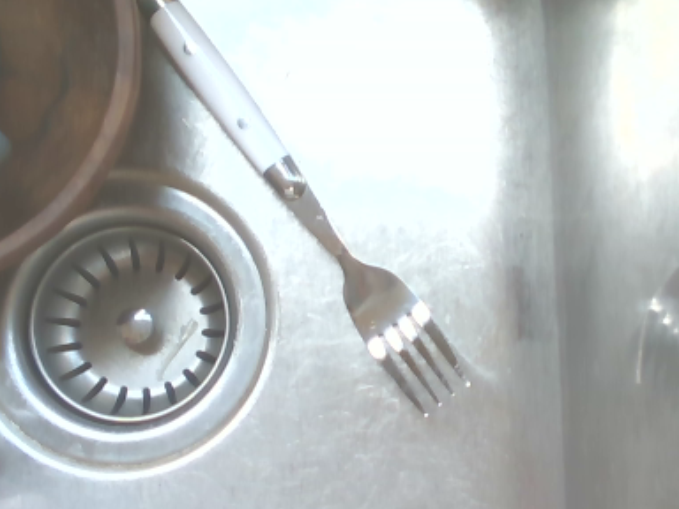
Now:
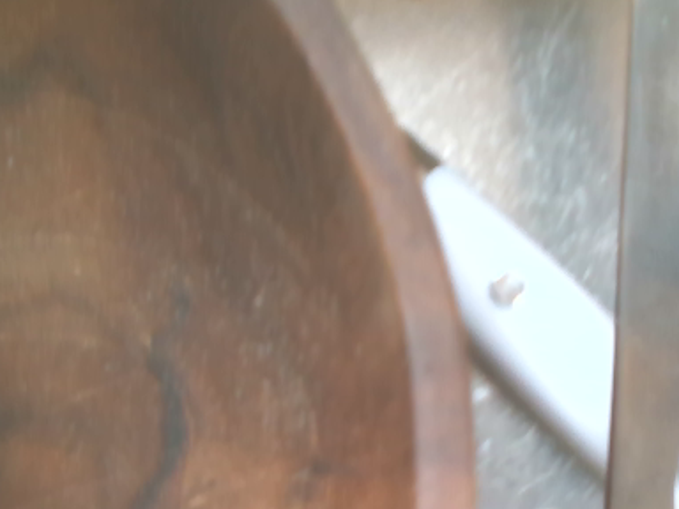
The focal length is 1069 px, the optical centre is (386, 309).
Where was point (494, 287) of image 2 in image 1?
[192, 35]
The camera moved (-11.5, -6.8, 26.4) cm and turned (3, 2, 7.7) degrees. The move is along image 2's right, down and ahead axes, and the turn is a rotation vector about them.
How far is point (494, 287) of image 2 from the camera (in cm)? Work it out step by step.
Match in image 1: (192, 35)
Lens distortion: small
Without the rotation = (192, 35) rotated by (-3, -2, -7.7) degrees = (125, 123)
Shift in x = 125 − 494 = -369 px
Pixels from centre = 125 − 386 = -261 px
Depth = (focal length × move right − pixels from centre × move ahead) ÷ shift = (1069 × (-11.5) − (-261) × 26.4) ÷ (-369) = (-12293.5 − (-6890.4)) ÷ (-369) = -5403.1 ÷ (-369) = 14.6 cm
